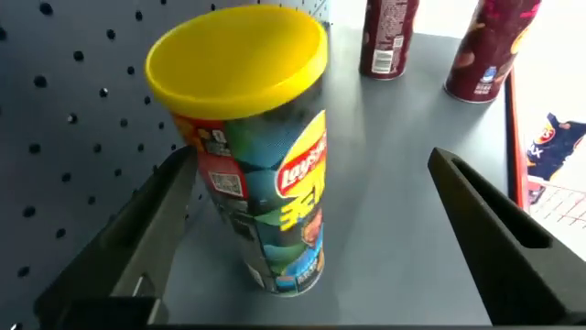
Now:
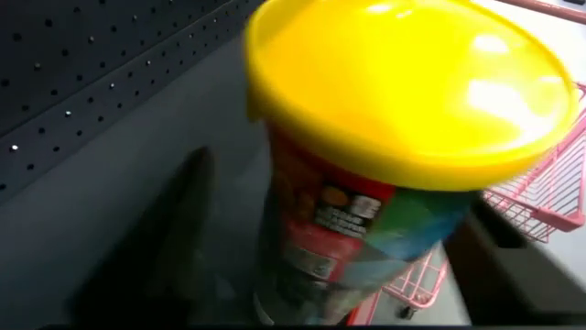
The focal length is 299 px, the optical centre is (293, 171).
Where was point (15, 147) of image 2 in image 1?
hidden
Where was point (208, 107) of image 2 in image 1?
hidden
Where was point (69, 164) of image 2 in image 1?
[169, 275]
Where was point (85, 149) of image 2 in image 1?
[180, 254]
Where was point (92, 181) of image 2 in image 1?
[197, 292]
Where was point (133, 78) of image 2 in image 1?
hidden
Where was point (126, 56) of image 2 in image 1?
hidden
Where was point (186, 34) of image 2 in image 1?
hidden
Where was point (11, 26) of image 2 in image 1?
[111, 162]
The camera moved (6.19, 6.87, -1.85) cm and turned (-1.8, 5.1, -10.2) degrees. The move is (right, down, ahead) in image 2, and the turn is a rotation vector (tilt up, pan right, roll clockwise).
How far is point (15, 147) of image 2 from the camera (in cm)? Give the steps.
Match in image 1: hidden, so can't triangulate
Depth ≈ 24.3 cm
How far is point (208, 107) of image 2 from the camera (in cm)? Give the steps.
Match in image 1: hidden, so can't triangulate
Depth ≈ 34.6 cm
